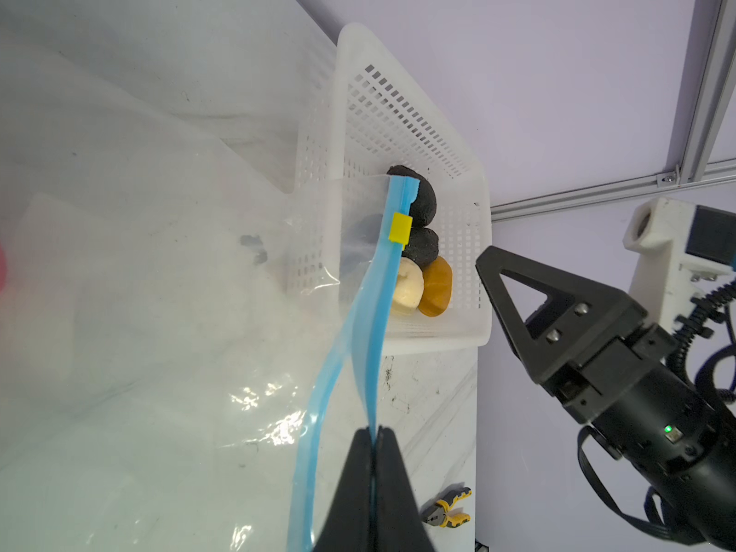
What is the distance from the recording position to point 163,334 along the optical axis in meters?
0.233

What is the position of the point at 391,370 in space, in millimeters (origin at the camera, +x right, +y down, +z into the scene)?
(34, 127, 447)

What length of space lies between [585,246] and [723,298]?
0.568m

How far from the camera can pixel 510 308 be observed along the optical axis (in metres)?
0.193

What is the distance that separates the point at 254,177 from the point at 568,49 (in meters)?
0.422

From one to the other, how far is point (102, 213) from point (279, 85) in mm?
203

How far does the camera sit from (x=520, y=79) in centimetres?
43.8

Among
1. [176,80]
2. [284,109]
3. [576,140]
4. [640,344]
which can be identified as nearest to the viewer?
[640,344]

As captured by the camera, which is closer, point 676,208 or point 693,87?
point 676,208

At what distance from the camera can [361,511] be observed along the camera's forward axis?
0.215ft

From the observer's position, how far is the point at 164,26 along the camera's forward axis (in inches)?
9.63

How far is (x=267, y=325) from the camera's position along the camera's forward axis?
299 millimetres

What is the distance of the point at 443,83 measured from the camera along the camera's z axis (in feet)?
1.511

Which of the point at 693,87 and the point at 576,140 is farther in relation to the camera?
the point at 576,140

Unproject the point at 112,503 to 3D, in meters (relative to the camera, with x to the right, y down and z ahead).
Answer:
(-0.164, 0.137, 0.206)

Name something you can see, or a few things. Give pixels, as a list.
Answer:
- blue zipper (372, 296)
- clear zip-top bag (133, 335)

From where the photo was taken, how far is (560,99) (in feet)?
1.511

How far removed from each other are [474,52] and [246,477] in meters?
0.527
